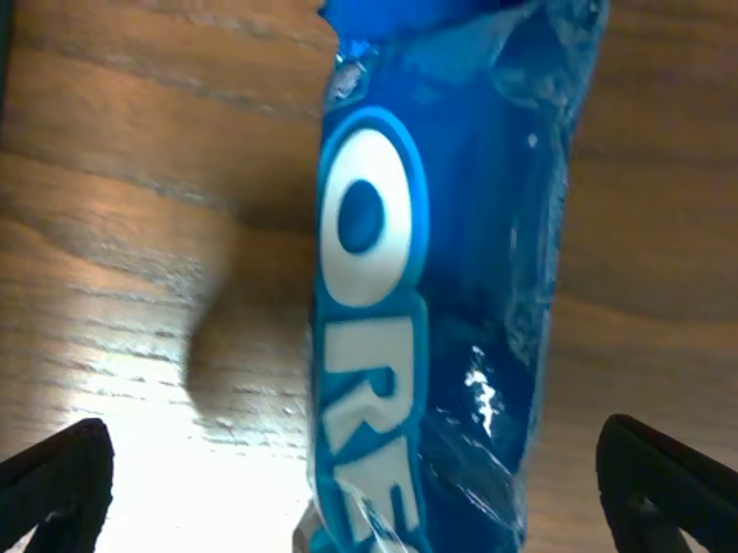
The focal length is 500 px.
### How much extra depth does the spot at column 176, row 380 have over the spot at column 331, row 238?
Approximately 3.6cm

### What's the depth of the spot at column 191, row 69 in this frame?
Approximately 11.2cm

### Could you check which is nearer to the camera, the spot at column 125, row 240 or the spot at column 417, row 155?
The spot at column 417, row 155

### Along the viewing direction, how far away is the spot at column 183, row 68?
Approximately 11.2cm

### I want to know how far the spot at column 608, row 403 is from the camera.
Approximately 12.4cm

